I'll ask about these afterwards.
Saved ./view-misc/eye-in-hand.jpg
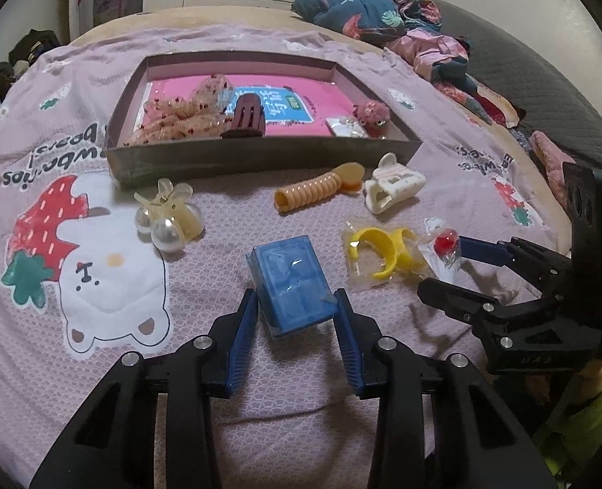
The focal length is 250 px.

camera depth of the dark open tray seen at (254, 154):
7 inches
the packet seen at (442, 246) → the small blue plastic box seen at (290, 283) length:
5 inches
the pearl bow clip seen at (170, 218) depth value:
5 inches
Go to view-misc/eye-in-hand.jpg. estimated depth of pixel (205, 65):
10 inches
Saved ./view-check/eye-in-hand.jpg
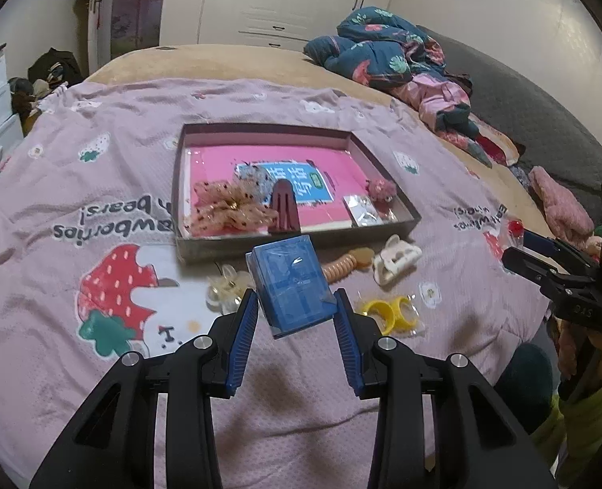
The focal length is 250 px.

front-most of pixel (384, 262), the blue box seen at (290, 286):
The blue box seen at (290, 286)
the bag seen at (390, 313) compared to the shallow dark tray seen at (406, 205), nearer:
The bag
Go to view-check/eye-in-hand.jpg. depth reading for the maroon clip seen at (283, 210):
11 inches
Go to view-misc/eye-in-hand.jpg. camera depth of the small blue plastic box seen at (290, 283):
4 inches
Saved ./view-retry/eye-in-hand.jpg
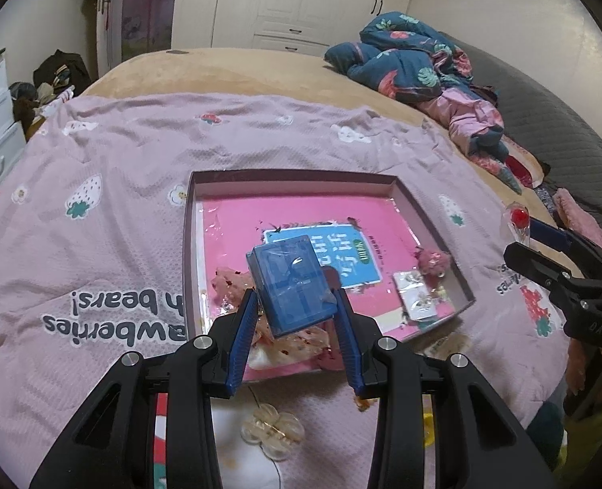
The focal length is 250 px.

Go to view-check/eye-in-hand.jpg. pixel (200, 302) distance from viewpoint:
8 inches
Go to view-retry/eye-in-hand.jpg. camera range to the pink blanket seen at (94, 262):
7 inches
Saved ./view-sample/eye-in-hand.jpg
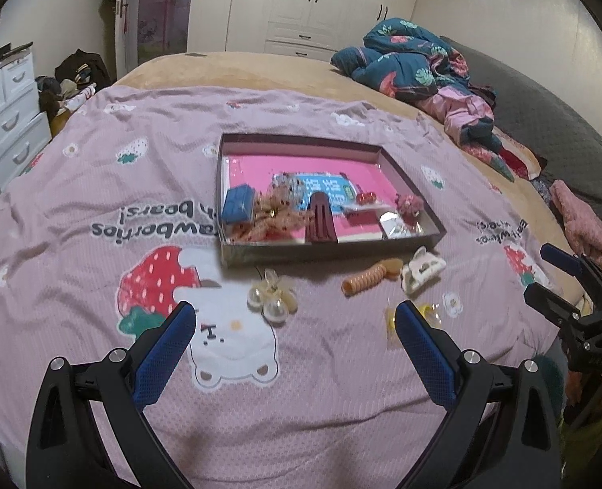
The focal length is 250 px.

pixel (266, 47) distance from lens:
75 inches
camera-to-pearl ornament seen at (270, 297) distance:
9 inches
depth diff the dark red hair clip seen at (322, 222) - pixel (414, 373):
3 inches
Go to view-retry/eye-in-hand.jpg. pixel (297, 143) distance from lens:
15 inches
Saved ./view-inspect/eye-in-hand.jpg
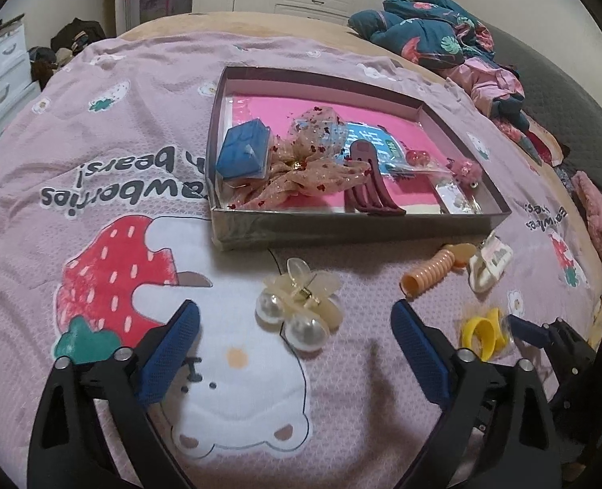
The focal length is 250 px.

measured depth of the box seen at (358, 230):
6 inches
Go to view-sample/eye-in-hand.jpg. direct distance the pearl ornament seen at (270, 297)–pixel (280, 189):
5 inches
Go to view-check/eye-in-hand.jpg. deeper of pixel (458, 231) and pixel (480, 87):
Pixel (480, 87)
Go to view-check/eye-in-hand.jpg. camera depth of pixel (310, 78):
32 inches
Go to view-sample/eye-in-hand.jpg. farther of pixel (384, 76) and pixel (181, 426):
Pixel (384, 76)
